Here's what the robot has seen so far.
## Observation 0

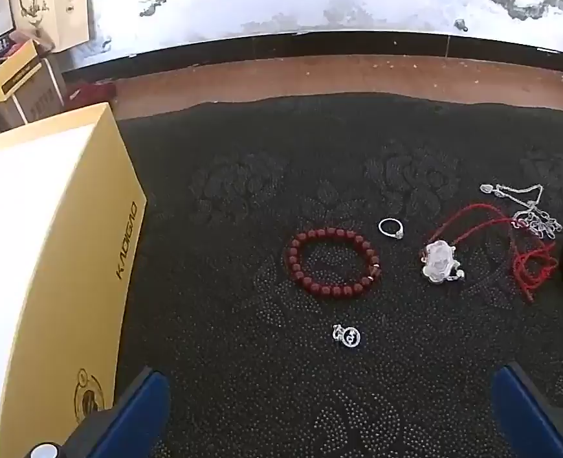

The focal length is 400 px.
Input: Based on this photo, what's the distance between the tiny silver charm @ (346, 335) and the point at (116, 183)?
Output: 20.1 cm
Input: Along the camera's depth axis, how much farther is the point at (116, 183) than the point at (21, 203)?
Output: 5.4 cm
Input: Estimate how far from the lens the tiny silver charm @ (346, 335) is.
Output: 25.2 cm
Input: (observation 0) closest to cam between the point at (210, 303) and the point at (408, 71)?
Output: the point at (210, 303)
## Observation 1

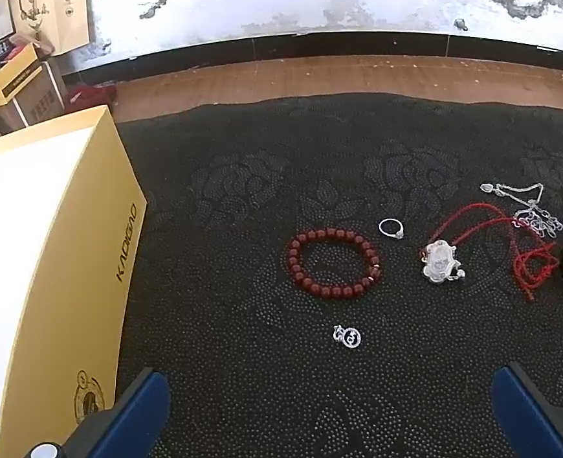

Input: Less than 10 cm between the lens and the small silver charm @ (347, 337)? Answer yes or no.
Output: no
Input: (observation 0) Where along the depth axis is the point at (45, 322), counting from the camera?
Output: 17.3 cm
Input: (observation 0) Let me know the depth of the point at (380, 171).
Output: 35.5 cm
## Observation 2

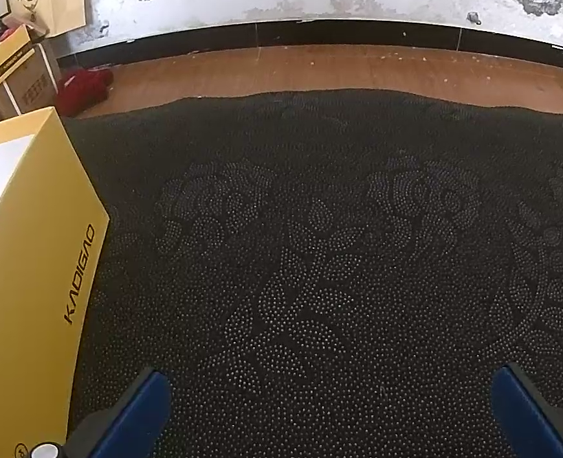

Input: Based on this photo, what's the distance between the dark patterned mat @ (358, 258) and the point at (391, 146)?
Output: 12.1 cm
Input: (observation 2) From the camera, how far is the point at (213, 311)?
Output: 24.1 cm
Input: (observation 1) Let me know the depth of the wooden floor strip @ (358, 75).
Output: 138.3 cm
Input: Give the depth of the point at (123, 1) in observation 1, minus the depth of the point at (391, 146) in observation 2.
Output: 98.1 cm
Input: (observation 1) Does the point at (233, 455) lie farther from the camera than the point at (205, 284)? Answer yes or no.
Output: no
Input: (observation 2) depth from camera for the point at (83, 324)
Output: 24.0 cm
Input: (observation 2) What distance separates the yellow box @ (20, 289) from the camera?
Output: 17.3 cm
